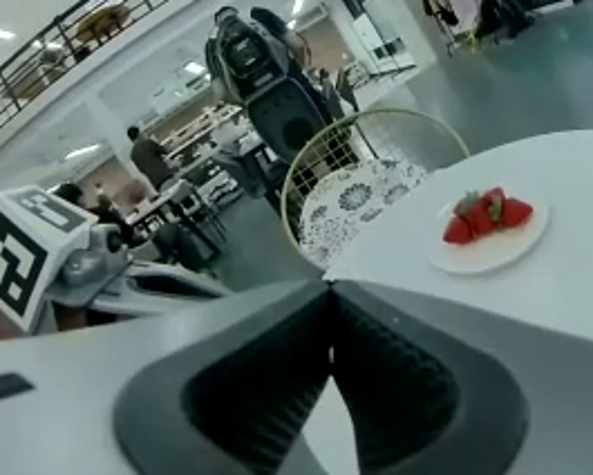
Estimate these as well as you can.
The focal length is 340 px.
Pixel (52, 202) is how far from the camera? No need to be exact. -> around 25 cm
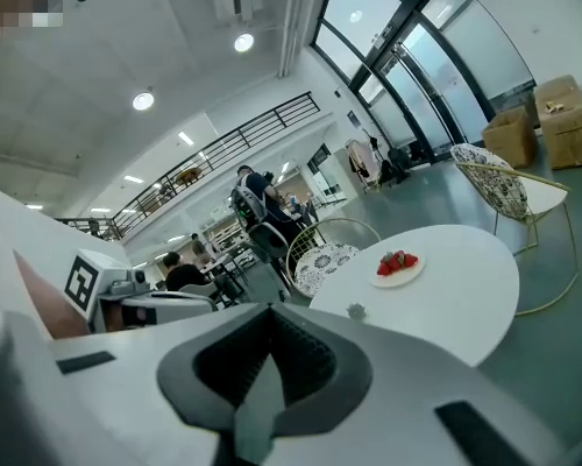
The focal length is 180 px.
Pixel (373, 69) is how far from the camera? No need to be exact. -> around 267 cm
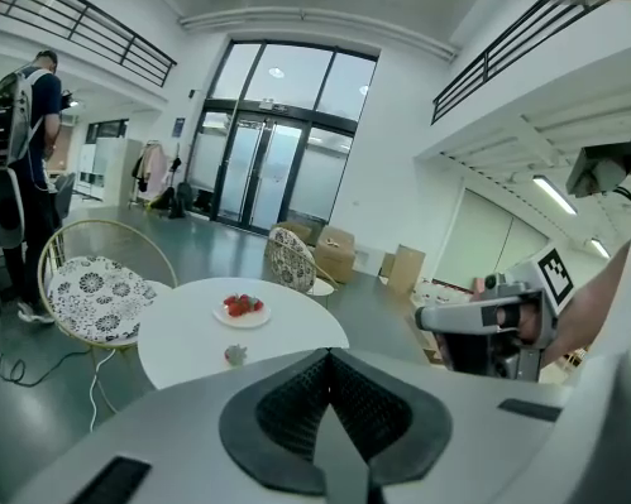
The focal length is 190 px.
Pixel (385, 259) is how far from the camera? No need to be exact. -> around 344 cm
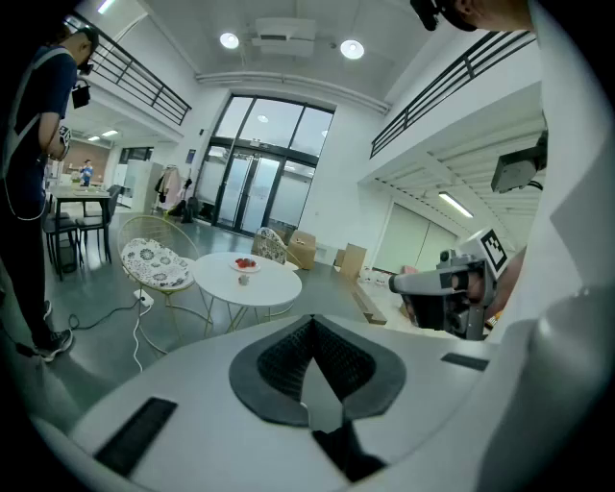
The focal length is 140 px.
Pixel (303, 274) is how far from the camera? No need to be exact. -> around 268 cm
